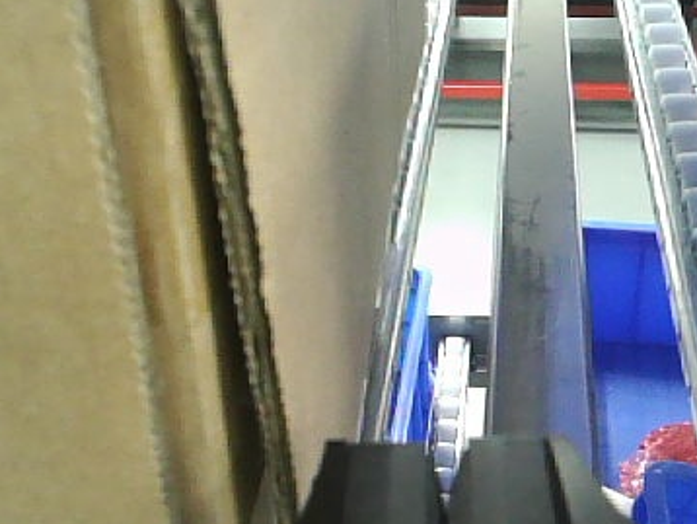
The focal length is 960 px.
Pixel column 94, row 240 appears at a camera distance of 105 millimeters.
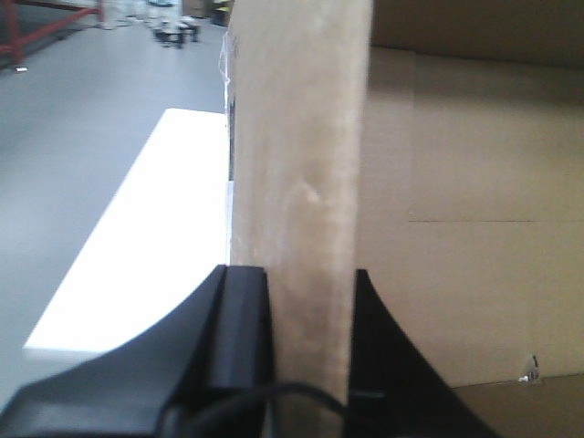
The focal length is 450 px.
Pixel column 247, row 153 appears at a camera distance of 161 millimeters.
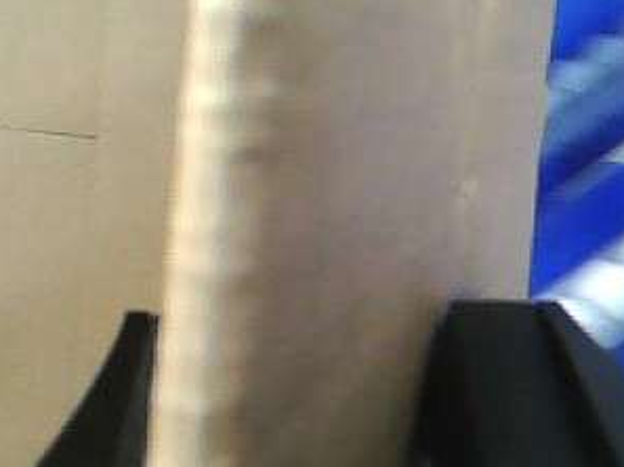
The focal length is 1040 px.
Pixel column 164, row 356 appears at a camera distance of 70 millimeters.
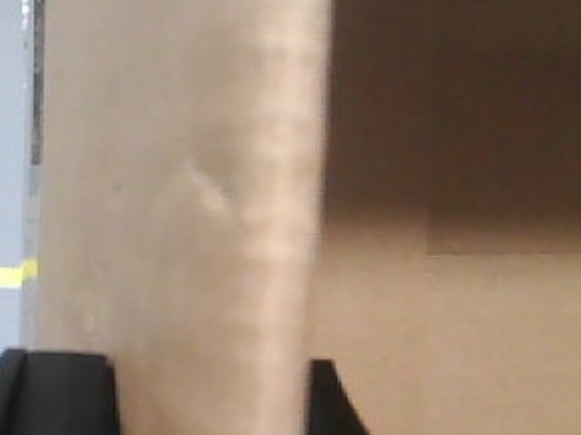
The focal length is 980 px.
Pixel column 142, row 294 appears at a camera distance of 106 millimeters.
